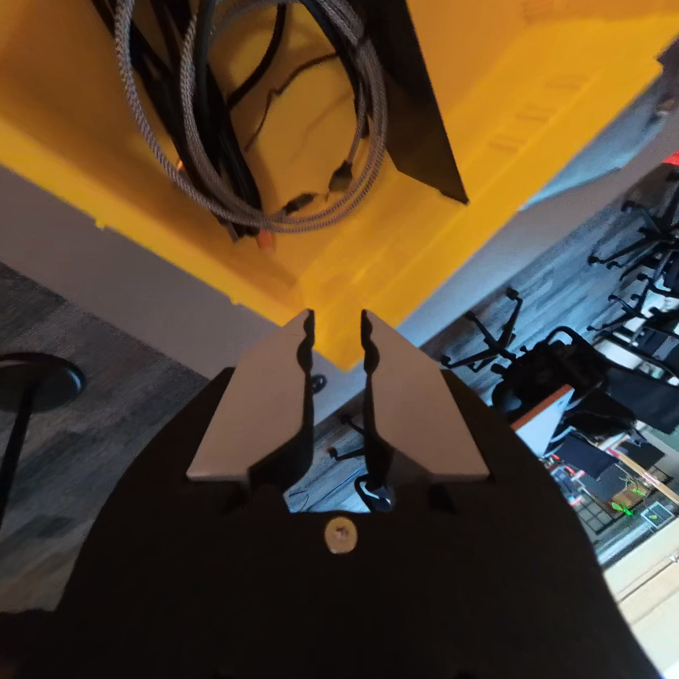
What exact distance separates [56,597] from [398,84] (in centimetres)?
282.1

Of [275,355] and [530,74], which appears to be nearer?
[275,355]

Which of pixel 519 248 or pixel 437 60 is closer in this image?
pixel 437 60

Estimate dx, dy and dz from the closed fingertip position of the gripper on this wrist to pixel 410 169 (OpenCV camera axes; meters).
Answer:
(0.054, -0.112, 0.059)

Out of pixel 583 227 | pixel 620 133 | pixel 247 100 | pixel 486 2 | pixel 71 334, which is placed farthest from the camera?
pixel 583 227

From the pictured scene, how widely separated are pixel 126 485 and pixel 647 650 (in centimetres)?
725.8

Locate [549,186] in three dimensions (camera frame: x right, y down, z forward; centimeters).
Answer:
(23.0, -16.8, 31.2)

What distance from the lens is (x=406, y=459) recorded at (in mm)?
67

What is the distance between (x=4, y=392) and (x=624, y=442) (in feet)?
22.802

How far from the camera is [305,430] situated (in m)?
0.073

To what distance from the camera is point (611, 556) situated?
4.660m

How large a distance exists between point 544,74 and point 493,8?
58 mm

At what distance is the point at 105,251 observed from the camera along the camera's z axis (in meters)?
0.180

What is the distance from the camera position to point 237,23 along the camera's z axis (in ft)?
0.480

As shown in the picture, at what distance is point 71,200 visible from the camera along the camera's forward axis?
4.81 inches

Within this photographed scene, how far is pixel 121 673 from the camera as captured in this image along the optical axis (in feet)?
0.119

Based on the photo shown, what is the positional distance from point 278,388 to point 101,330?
1.131 metres

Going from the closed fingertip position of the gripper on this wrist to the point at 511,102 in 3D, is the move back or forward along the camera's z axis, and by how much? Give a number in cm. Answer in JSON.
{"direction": "forward", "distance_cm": 4.1}

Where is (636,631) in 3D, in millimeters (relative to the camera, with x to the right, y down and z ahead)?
(4273, 4197, 4095)

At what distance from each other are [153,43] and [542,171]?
0.217 metres

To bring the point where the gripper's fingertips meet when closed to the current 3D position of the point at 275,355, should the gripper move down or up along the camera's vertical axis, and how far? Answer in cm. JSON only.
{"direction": "down", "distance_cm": 2.0}

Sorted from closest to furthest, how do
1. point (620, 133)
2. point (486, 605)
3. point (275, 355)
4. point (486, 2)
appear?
point (486, 605), point (275, 355), point (486, 2), point (620, 133)

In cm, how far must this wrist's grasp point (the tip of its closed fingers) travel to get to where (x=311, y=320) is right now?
3.2

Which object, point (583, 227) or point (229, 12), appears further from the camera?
point (583, 227)

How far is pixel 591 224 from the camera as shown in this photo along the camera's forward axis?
1836 millimetres

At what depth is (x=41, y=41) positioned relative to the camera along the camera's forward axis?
0.123 meters

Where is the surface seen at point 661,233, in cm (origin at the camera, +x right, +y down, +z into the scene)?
(221.0, -73.0, 195.7)
